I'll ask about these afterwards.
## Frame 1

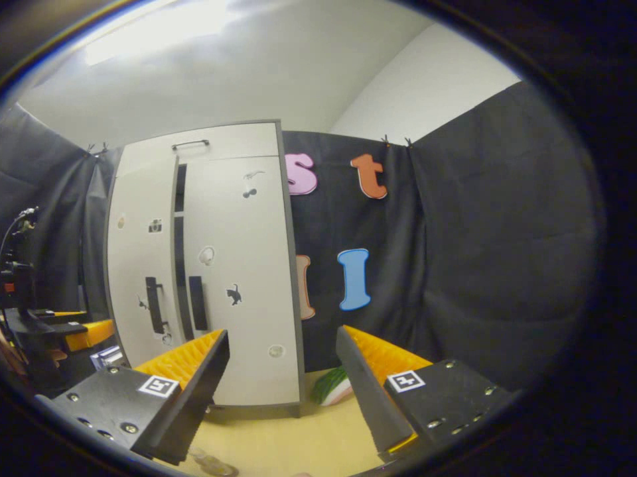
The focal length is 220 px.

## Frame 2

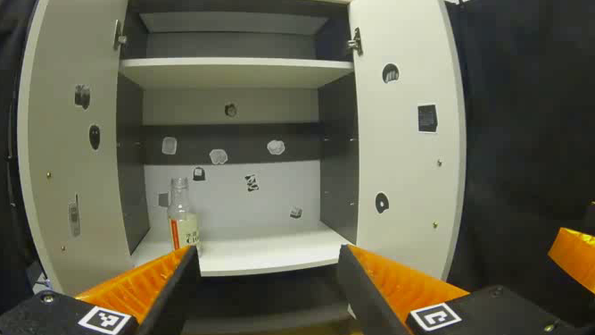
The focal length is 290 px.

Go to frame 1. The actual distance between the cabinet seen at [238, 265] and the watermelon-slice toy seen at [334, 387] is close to 60 cm.
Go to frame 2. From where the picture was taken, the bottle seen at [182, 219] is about 52 cm away.
